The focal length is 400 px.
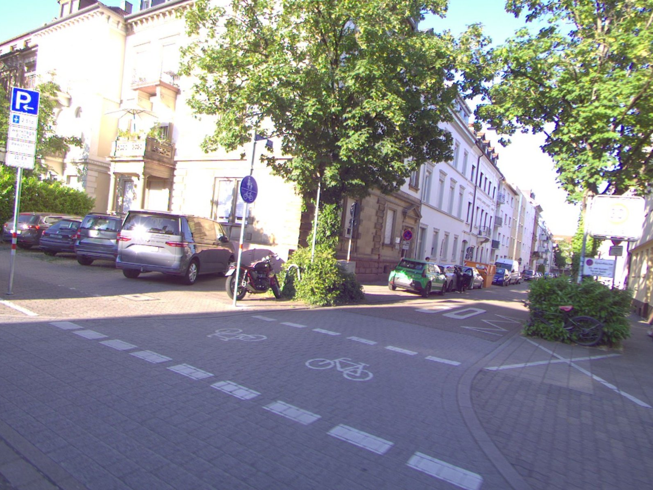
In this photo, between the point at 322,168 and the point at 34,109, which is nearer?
the point at 34,109

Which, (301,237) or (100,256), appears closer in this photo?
(100,256)

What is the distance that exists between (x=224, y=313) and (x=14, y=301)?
352cm

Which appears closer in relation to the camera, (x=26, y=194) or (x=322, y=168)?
(x=322, y=168)

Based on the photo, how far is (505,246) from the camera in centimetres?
5539

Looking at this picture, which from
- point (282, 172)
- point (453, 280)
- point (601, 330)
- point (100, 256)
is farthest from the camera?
point (453, 280)

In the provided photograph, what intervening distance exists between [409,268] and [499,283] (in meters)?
22.1

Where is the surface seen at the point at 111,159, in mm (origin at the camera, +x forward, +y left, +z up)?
(21715, 11355, 4331)

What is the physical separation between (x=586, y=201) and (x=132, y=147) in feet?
66.1

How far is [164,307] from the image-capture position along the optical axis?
310 inches

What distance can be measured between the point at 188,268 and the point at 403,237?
15.1 metres

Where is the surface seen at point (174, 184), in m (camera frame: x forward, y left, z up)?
(21.78, 8.12, 3.09)

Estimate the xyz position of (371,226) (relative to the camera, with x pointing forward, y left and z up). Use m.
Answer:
(20.24, -2.29, 0.87)

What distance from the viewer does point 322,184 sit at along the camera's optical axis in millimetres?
12714

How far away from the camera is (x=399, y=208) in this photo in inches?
920

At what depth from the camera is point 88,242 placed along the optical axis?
12.6 m

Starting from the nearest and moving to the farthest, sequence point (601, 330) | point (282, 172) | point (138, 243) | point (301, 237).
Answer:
point (601, 330), point (138, 243), point (282, 172), point (301, 237)

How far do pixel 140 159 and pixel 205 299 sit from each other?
45.7 ft

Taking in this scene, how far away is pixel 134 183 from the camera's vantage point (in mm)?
23700

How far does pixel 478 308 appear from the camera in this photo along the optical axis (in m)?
14.9

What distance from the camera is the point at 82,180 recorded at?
23.9 m

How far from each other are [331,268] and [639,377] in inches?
280

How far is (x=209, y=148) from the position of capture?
11444 millimetres
